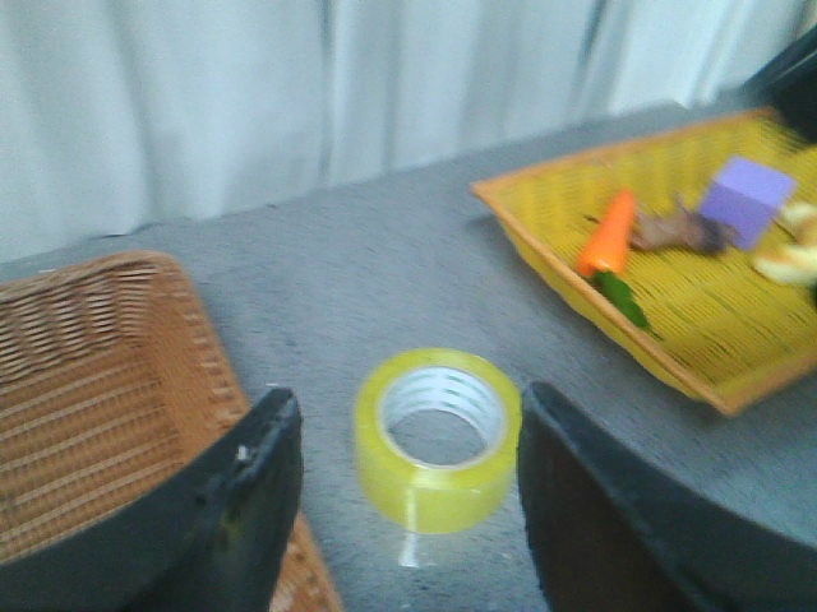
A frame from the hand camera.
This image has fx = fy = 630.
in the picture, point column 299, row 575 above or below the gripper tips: Below.
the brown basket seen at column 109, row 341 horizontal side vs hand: Left.
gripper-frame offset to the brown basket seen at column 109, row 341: Left by 211 millimetres, down by 129 millimetres, forward by 317 millimetres.
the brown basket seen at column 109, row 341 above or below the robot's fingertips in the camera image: Above.
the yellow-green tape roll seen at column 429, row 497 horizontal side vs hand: Right.
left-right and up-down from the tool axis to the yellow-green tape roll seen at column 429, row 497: Right by 15 millimetres, down by 176 millimetres.
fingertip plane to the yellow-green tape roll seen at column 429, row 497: 202 millimetres.
